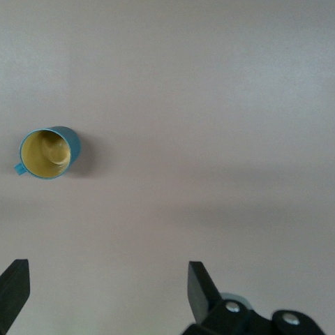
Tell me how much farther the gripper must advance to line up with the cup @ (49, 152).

Projected onto the approach axis, the distance from the fingertips to the cup @ (49, 152) comes to 0.358 meters.

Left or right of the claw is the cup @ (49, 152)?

Relative to the end effector, the cup @ (49, 152) falls on the left.

